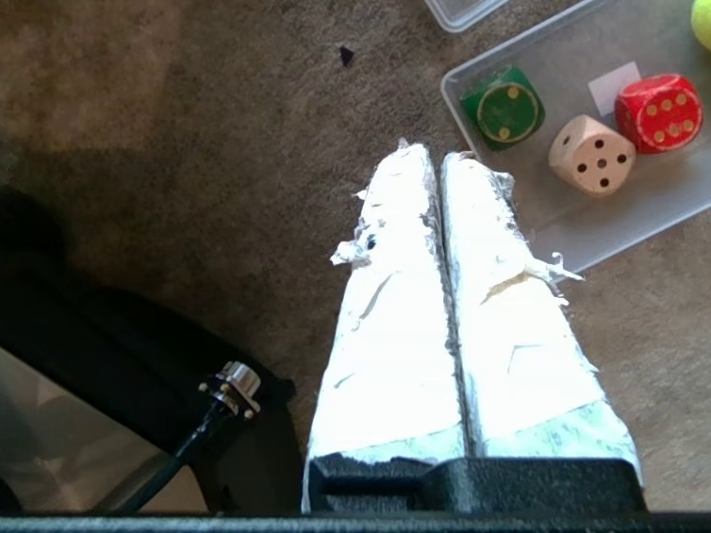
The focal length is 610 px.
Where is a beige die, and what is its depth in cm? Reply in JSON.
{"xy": [592, 155], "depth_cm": 45.5}
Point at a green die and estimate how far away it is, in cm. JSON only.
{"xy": [501, 107], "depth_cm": 44.5}
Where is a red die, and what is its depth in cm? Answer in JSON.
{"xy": [658, 111], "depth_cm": 44.7}
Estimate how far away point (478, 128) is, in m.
0.458
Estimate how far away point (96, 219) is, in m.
0.538
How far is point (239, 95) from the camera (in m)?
0.505
